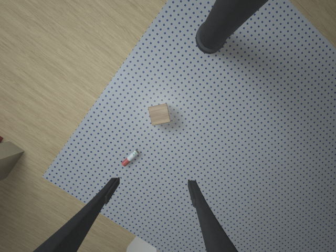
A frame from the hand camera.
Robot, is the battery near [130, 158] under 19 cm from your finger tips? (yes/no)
no
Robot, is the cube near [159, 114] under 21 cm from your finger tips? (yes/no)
no
